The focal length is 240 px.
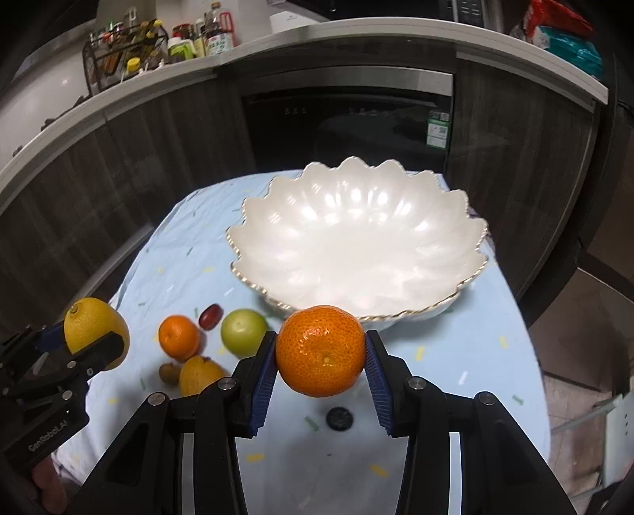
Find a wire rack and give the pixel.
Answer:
(118, 59)

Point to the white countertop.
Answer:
(198,63)

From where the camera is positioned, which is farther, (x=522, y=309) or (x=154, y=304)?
(x=522, y=309)

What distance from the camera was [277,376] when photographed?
0.662 ft

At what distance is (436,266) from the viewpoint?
0.830 feet

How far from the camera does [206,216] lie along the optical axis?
39.6cm

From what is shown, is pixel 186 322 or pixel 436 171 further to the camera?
pixel 436 171

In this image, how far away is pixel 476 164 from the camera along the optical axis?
1.329 ft

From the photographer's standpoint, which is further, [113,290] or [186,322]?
[113,290]

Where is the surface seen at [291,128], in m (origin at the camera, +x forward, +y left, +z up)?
(0.584, 0.082, 0.398)

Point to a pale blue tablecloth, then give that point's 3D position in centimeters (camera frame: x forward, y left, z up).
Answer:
(495, 356), at (18.1, -16.9, -8.1)

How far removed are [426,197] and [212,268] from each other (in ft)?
1.001

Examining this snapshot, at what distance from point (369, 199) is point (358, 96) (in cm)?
30.0

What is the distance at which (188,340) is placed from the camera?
0.206m

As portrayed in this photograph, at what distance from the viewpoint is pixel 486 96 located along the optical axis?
11.32 inches

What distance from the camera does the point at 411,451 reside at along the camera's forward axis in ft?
0.153

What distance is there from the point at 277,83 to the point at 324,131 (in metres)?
0.192

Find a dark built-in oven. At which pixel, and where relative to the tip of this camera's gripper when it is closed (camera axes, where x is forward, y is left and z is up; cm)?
(349, 123), offset (36.7, -6.6, 39.2)

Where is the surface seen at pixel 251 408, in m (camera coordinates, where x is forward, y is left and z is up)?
(0.065, 0.022, -0.042)

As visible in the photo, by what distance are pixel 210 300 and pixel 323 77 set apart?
20.82 inches

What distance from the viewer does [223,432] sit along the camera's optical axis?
5.2 centimetres
